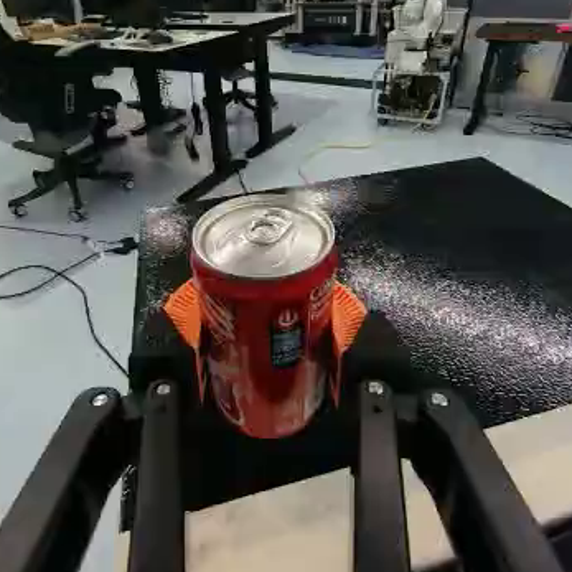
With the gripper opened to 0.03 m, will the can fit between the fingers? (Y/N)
N.
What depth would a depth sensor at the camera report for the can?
Roughly 0.152 m.
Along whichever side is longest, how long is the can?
Roughly 0.114 m.
